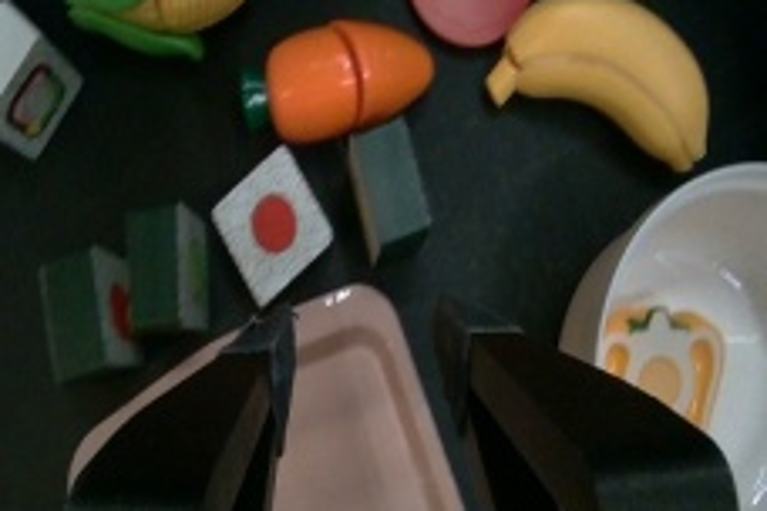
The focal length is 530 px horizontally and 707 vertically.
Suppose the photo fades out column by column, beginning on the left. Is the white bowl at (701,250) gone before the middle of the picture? no
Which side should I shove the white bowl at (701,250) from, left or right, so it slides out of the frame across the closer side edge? left
